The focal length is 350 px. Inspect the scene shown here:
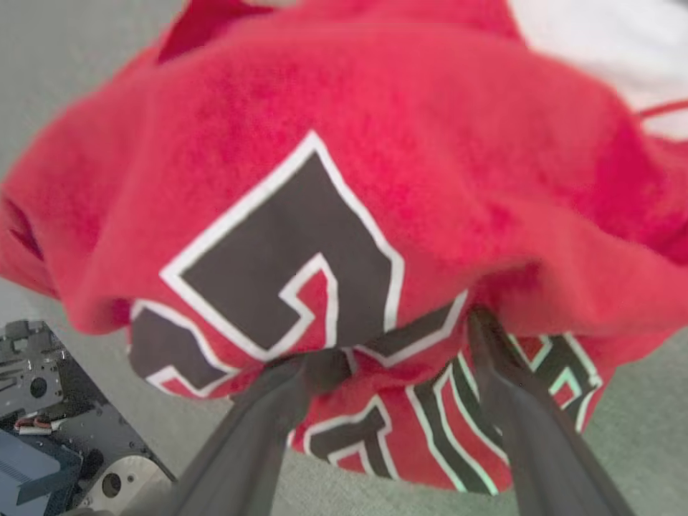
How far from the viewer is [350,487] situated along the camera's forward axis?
0.138 metres

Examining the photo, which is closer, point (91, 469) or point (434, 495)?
point (434, 495)

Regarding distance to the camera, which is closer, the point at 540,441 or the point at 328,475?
the point at 540,441

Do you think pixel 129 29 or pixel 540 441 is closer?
pixel 540 441

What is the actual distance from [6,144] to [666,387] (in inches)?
13.10

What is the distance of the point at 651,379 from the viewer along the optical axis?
0.107m

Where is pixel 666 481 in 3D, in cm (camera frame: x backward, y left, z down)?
(-10.3, -10.8, 7.6)

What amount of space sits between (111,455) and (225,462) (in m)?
0.490

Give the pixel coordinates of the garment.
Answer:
(431, 144)

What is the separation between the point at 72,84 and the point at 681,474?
31.5 cm

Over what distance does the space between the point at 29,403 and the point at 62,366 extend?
5.6 centimetres

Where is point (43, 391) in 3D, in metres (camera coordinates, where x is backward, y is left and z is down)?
(-0.479, 0.379, 0.169)

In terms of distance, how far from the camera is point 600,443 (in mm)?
110

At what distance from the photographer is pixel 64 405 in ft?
1.521

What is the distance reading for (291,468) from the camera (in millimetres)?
147

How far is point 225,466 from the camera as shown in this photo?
2.48 inches

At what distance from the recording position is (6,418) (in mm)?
470

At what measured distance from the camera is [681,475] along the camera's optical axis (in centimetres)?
10.2
